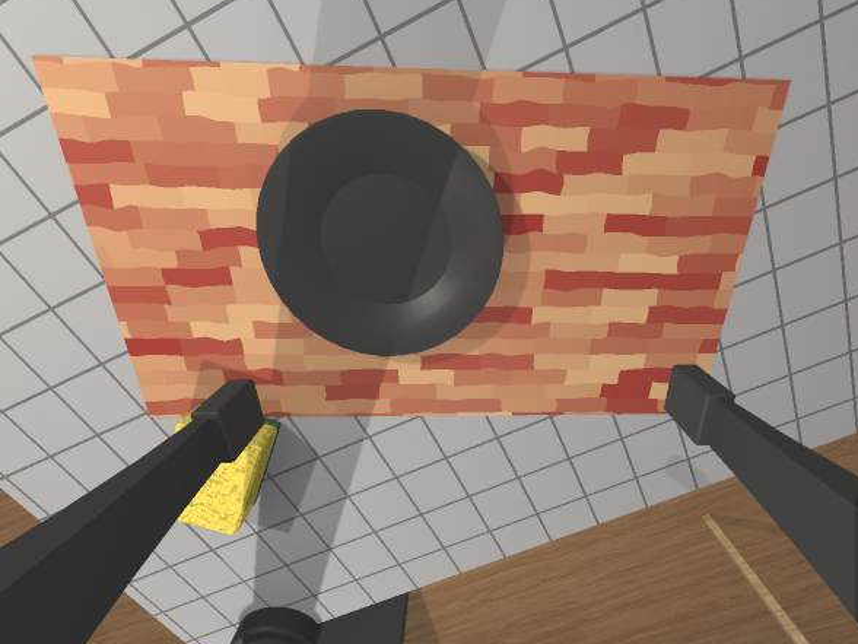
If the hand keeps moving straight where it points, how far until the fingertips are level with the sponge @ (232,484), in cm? About 13.8 cm
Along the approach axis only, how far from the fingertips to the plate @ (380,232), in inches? About 6.8 in
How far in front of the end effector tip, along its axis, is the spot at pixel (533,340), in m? About 0.177 m
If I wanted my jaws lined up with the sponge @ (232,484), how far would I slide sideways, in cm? Left: 18.3 cm
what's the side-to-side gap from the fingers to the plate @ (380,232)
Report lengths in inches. Left: 2.3 in
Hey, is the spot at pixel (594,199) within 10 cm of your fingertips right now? Nope
